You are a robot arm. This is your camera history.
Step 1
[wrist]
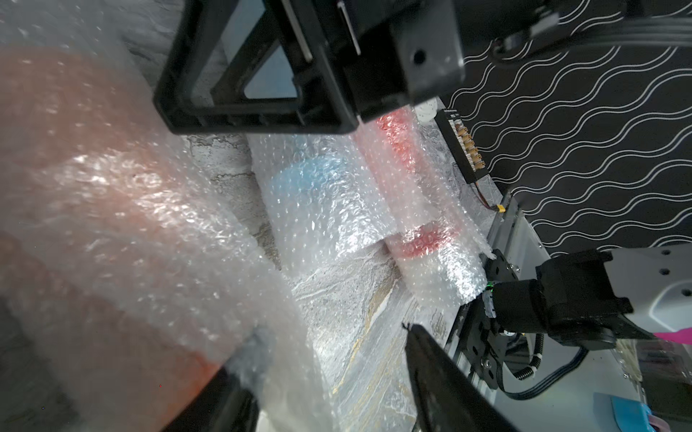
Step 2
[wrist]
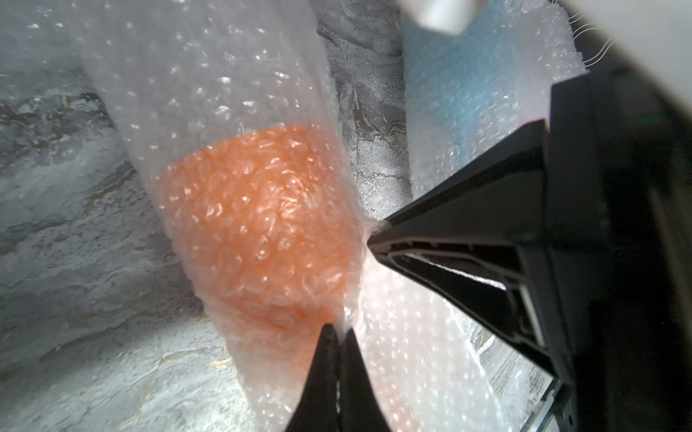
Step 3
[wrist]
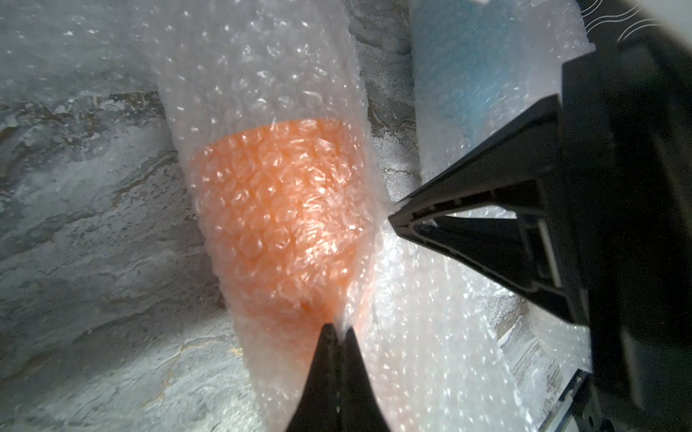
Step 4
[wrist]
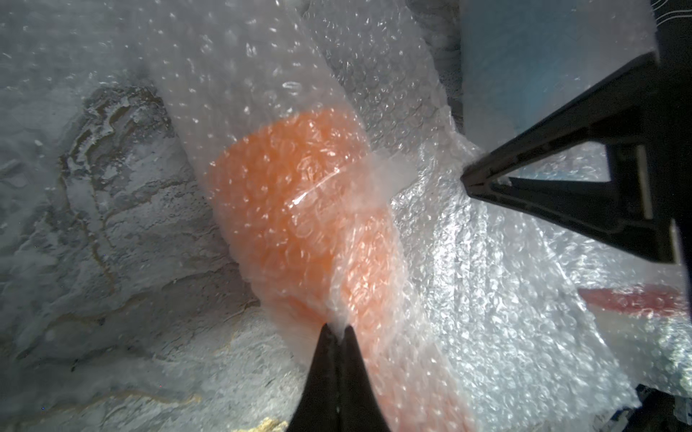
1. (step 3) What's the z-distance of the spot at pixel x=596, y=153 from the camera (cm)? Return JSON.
{"answer_cm": 5.9}
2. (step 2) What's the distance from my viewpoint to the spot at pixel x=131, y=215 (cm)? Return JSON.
{"answer_cm": 13.8}
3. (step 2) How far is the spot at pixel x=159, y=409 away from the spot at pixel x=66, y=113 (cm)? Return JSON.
{"answer_cm": 16.0}
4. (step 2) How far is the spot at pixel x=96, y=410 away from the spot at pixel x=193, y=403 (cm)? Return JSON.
{"answer_cm": 4.3}
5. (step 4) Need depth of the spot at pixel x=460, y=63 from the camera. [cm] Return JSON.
{"answer_cm": 24.1}
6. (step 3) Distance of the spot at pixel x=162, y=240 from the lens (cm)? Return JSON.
{"answer_cm": 14.6}
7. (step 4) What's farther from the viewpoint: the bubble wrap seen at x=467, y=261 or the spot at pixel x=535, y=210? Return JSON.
{"answer": "bubble wrap seen at x=467, y=261"}
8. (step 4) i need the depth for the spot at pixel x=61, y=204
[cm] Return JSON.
{"answer_cm": 13.8}
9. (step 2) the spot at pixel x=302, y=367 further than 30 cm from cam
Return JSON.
{"answer": false}
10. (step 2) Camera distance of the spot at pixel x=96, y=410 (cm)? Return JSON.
{"answer_cm": 12.2}
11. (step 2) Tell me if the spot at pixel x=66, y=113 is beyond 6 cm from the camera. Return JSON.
{"answer": true}
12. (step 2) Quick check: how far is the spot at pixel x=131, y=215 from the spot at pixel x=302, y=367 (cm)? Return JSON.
{"answer_cm": 12.6}
